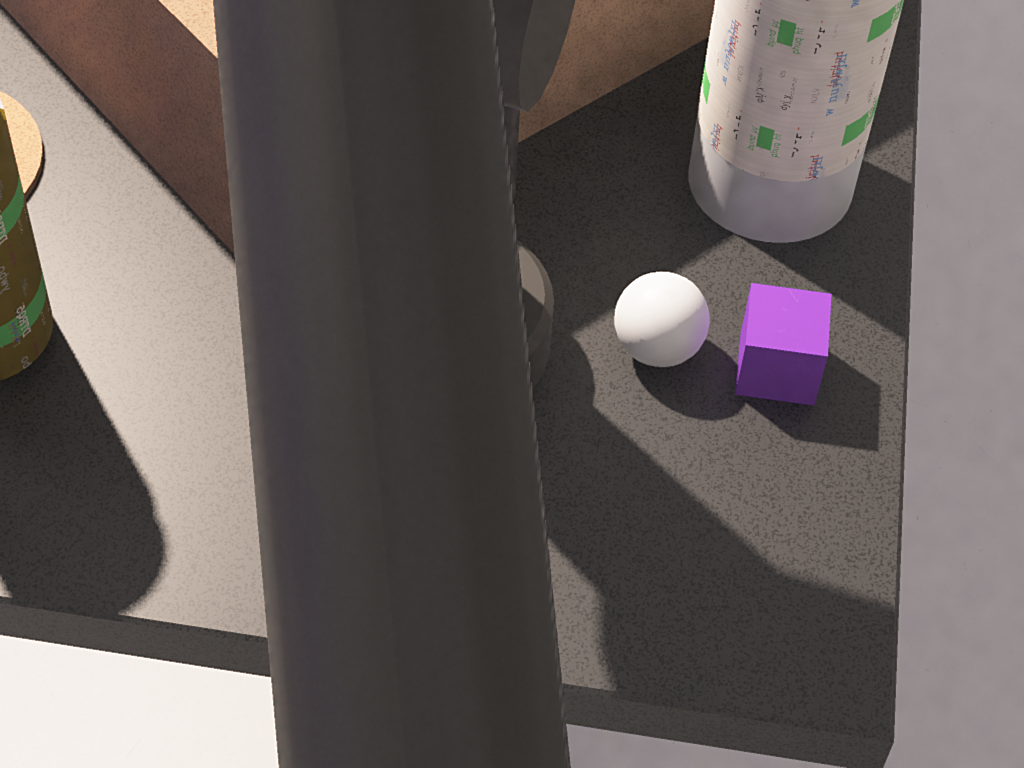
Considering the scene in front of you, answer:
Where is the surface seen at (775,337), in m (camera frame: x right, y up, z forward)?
(0.108, 0.019, 0.794)

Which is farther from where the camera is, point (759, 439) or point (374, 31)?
point (759, 439)

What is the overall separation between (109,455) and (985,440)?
1.067 metres

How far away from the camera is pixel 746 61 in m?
0.798

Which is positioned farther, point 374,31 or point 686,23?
point 686,23

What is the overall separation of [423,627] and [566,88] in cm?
59.6

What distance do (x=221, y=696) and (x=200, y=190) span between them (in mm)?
741

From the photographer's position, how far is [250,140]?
350 mm

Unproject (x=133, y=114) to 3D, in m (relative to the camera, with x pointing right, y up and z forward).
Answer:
(-0.170, 0.121, 0.870)

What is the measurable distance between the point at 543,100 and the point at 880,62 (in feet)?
0.541

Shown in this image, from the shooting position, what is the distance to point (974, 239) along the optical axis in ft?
5.997

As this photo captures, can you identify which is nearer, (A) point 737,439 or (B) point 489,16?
(B) point 489,16

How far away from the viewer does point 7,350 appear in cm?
78.9

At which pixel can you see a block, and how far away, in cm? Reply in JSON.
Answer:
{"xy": [783, 344], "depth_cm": 79.2}

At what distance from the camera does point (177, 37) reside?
0.780 m

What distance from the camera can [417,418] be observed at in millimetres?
336

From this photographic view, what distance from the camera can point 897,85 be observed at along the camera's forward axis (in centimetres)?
93.5

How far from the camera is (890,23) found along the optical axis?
78.6cm
